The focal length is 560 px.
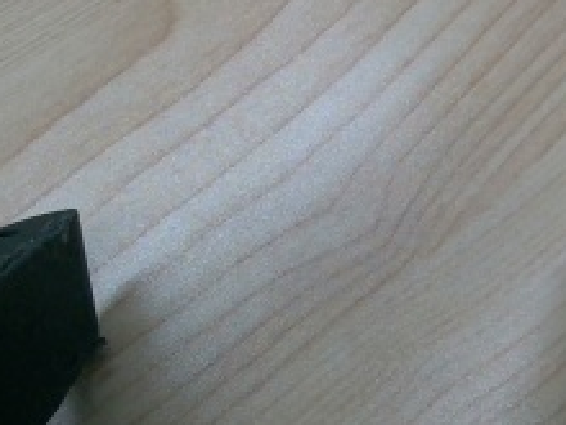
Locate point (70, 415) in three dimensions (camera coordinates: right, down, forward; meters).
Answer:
(-0.041, 0.039, 0.108)

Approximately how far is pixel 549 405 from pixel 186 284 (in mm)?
77

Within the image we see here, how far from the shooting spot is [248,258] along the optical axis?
0.120 metres

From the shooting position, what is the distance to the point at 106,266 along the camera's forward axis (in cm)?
12.1

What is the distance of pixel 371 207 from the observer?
123mm

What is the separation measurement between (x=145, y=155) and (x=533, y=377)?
97 millimetres

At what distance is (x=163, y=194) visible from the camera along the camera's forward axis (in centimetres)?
12.7

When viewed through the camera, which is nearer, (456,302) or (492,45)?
(456,302)

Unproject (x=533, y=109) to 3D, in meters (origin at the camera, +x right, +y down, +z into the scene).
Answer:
(0.060, -0.025, 0.131)

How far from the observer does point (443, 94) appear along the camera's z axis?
0.134 m

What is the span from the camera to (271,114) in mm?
134

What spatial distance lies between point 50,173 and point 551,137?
0.380ft

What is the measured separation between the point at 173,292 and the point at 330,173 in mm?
43

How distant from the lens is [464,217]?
12.0 cm

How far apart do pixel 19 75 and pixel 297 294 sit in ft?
0.289

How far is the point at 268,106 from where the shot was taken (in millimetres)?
135

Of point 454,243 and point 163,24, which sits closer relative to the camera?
point 454,243

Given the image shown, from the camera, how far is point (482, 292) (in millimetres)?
113

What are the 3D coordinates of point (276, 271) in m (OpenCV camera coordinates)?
(-0.001, 0.013, 0.118)

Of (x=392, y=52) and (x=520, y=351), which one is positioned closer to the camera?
(x=520, y=351)

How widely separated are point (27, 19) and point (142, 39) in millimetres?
31
